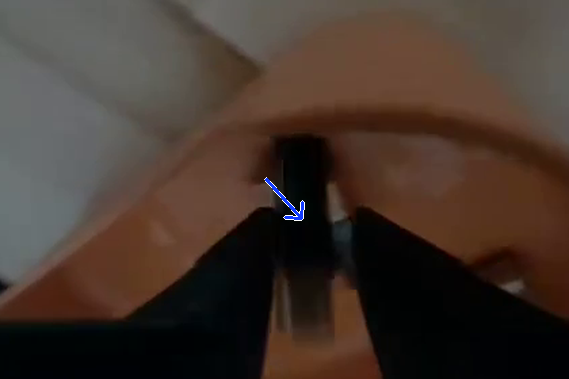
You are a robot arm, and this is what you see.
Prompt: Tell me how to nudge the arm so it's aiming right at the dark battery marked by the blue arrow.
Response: 5 mm left; 6 mm up

